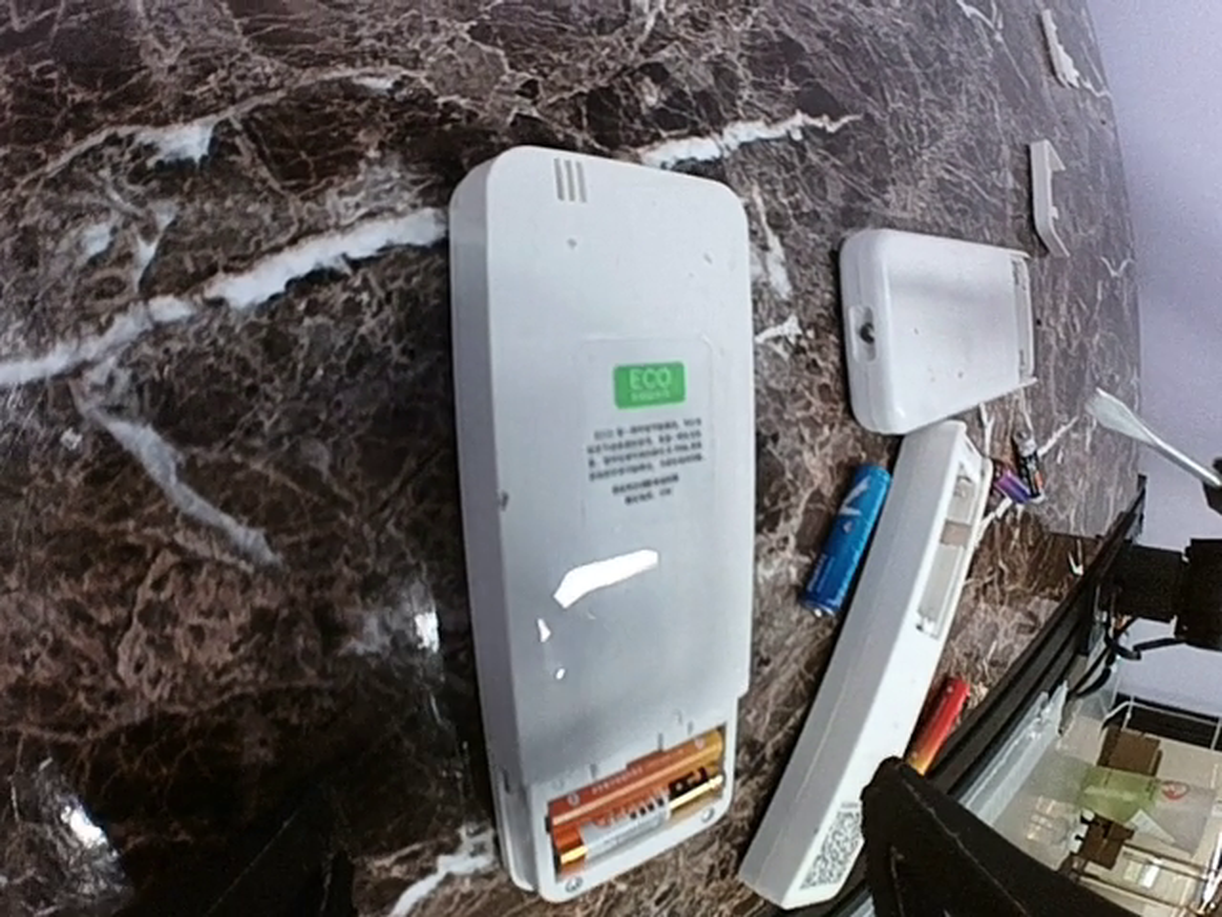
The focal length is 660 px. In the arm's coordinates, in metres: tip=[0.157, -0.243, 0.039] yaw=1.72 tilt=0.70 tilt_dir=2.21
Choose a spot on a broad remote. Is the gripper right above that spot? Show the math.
Broad remote: at (602, 478)
Spot straight below the gripper: (557, 768)
Gap right in the picture ≈ 0.007 m
Gap up in the picture ≈ 0.049 m
Picture right, in the arm's axes = (cos(yaw), sin(yaw)) = (cos(1.72), sin(1.72)) = (-0.149, 0.989)
Picture up, in the arm's axes = (-sin(yaw), cos(yaw)) = (-0.989, -0.149)
Move = gap right * picture right + gap up * picture up = 0.007 * (-0.149, 0.989) + 0.049 * (-0.989, -0.149) = (-0.050, 0.000) m
New position = tip + move = (0.157, -0.243) + (-0.050, 0.000) = (0.107, -0.243) m
Distance to move = sqrt((-0.050)^2 + 0.000^2) = 0.050 m
Lined up (within 0.02 m)? 0.050 >= 0.02, so no
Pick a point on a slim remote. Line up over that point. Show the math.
Slim remote: at (869, 669)
Spot straight below the gripper: (557, 768)
Gap right in the picture ≈ 0.098 m
Gap up in the picture ≈ -0.011 m (measured parallel to the ground, though from here the point appears above the landing spot)
Picture right, in the arm's axes = (cos(yaw), sin(yaw)) = (cos(1.72), sin(1.72)) = (-0.149, 0.989)
Picture up, in the arm's axes = (-sin(yaw), cos(yaw)) = (-0.989, -0.149)
Move = gap right * picture right + gap up * picture up = 0.098 * (-0.149, 0.989) + (-0.011) * (-0.989, -0.149) = (-0.004, 0.099) m
New position = tip + move = (0.157, -0.243) + (-0.004, 0.099) = (0.153, -0.144) m
Distance to move = sqrt((-0.004)^2 + 0.099^2) = 0.099 m
Lined up to begin with (within 0.02 m)? 0.099 >= 0.02, so no
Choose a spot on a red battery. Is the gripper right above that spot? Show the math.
Red battery: at (936, 721)
Spot straight below the gripper: (557, 768)
Gap right in the picture ≈ 0.175 m
Gap up in the picture ≈ -0.063 m (measured parallel to the ground, though from here the point appears above the landing spot)
Picture right, in the arm's axes = (cos(yaw), sin(yaw)) = (cos(1.72), sin(1.72)) = (-0.149, 0.989)
Picture up, in the arm's axes = (-sin(yaw), cos(yaw)) = (-0.989, -0.149)
Move = gap right * picture right + gap up * picture up = 0.175 * (-0.149, 0.989) + (-0.063) * (-0.989, -0.149) = (0.036, 0.182) m
New position = tip + move = (0.157, -0.243) + (0.036, 0.182) = (0.193, -0.061) m
Distance to move = sqrt(0.036^2 + 0.182^2) = 0.186 m
Lined up (within 0.02 m)? 0.186 >= 0.02, so no
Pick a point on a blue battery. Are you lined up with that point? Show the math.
Blue battery: at (842, 537)
Spot straight below the gripper: (557, 768)
Gap right in the picture ≈ 0.093 m
Gap up in the picture ≈ 0.025 m
Picture right, in the arm's axes = (cos(yaw), sin(yaw)) = (cos(1.72), sin(1.72)) = (-0.149, 0.989)
Picture up, in the arm's axes = (-sin(yaw), cos(yaw)) = (-0.989, -0.149)
Move = gap right * picture right + gap up * picture up = 0.093 * (-0.149, 0.989) + 0.025 * (-0.989, -0.149) = (-0.039, 0.088) m
New position = tip + move = (0.157, -0.243) + (-0.039, 0.088) = (0.118, -0.155) m
Distance to move = sqrt((-0.039)^2 + 0.088^2) = 0.096 m
Lined up (within 0.02 m)? 0.096 >= 0.02, so no
